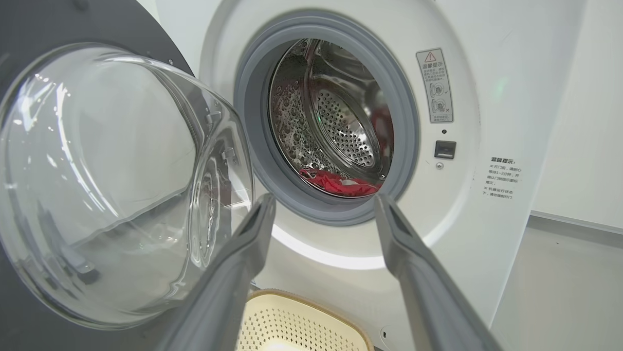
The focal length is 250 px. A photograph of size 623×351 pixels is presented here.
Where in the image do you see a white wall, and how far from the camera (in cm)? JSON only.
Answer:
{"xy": [592, 122], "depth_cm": 58.2}

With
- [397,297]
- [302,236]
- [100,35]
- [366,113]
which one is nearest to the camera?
[100,35]

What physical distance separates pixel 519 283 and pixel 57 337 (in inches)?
33.54

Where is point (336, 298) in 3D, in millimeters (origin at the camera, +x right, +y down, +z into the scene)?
(47, 237, 483)

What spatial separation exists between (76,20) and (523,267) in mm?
971

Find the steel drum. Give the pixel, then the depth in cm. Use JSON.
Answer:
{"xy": [341, 127], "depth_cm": 74.1}

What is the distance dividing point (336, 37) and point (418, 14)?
0.295ft

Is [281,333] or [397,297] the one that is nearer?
[397,297]

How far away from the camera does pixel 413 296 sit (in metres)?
0.07

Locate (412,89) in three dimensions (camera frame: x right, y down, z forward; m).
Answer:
(0.111, -0.095, 0.276)

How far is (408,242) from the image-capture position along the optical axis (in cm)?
7.6

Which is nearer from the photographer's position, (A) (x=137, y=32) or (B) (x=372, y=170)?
(A) (x=137, y=32)

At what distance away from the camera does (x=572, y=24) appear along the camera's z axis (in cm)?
17.8

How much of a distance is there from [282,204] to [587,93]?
765 millimetres

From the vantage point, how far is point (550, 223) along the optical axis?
0.80 meters

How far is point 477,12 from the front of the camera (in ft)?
0.68

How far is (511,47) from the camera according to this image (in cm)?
20.3

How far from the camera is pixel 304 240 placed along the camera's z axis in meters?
0.49

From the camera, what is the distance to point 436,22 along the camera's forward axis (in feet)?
0.76
